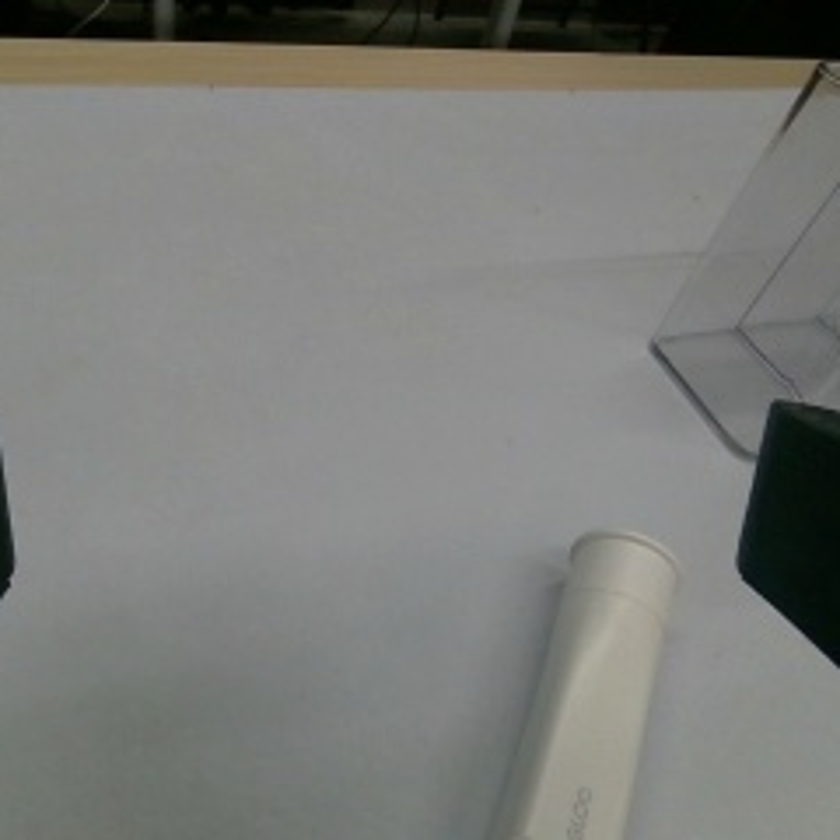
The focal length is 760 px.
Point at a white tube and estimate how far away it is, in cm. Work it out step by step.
Pixel: (568, 785)
Endpoints: (539, 681), (645, 704)
Span in the image = sqrt((645 - 539)**2 + (704 - 681)**2) = 108 px
True span ~ 2.2 cm
Distance from the camera = focal length * true span / span in the image = 760 * 2.2 / 108 = 15.5 cm
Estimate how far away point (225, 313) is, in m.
0.254
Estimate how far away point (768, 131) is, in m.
0.423
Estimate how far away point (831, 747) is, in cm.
18.0
